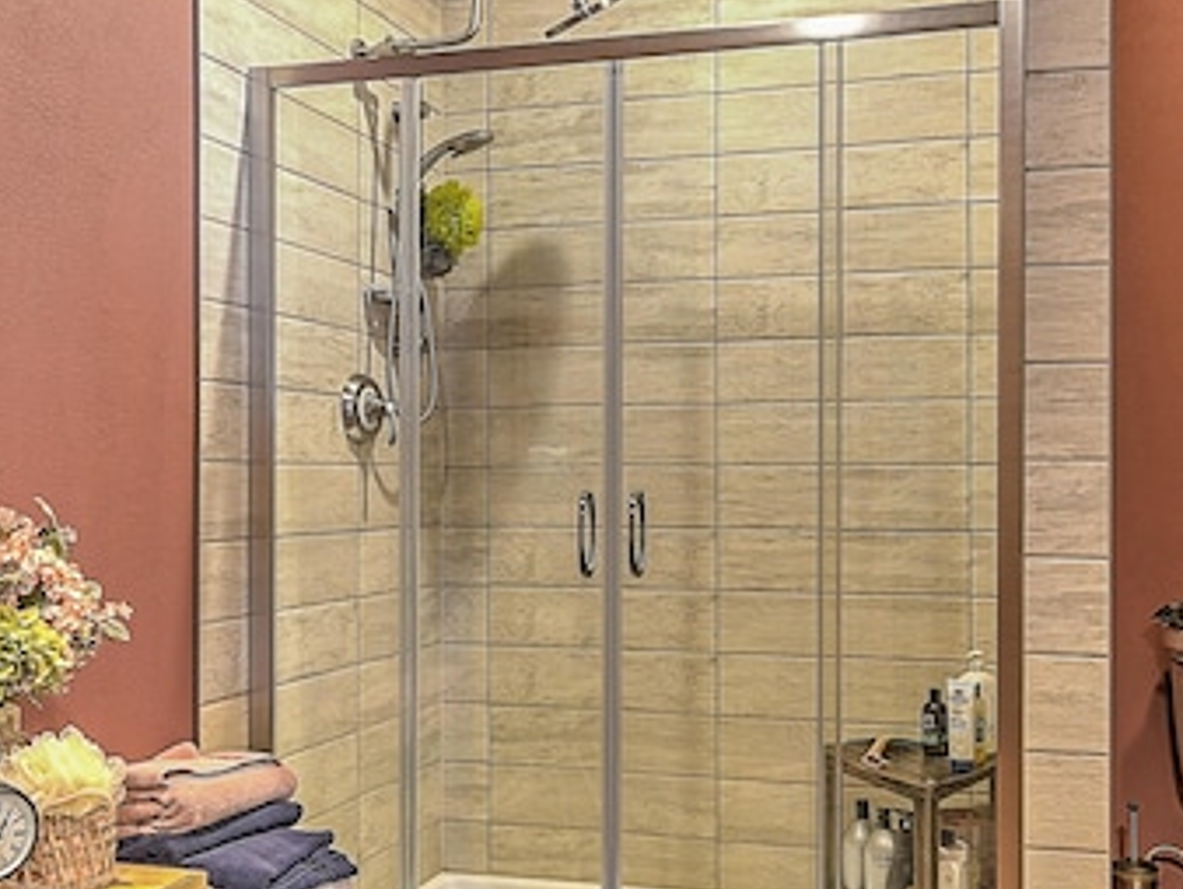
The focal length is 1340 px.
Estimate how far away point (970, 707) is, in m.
2.650
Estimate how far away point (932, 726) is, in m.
2.742
